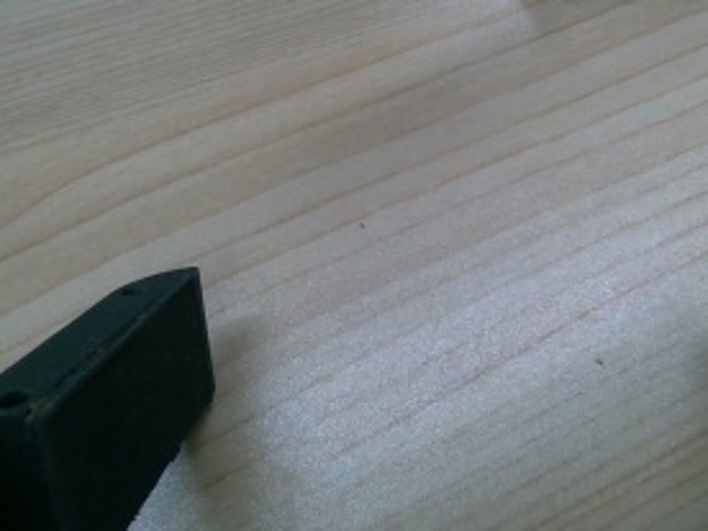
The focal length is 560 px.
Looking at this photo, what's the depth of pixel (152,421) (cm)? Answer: Maybe 8.2 cm.
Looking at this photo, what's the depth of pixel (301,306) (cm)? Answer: Maybe 13.3 cm.
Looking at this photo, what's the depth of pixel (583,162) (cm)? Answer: Maybe 14.1 cm.
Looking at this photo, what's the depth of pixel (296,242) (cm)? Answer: Maybe 14.0 cm.
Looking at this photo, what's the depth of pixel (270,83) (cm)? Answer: Maybe 16.1 cm.
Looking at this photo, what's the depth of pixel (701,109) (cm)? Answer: Maybe 14.4 cm.
